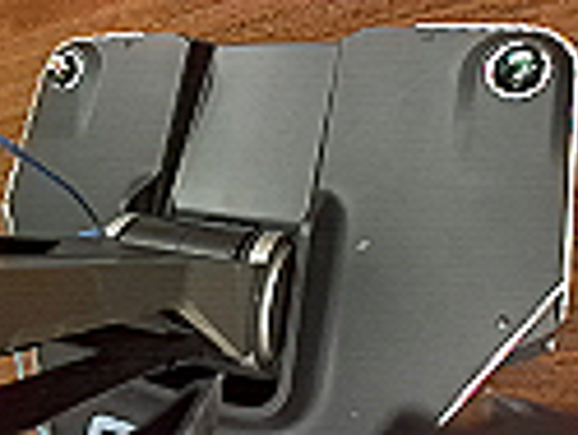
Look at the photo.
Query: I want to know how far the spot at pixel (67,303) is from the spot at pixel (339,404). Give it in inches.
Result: 11.2 inches
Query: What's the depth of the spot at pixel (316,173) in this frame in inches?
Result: 17.9 inches
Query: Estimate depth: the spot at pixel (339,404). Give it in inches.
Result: 15.2 inches
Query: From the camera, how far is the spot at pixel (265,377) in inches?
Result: 15.0 inches
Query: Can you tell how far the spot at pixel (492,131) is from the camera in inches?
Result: 15.8 inches
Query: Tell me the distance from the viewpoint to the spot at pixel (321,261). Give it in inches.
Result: 16.4 inches
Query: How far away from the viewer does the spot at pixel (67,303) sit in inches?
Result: 7.3 inches
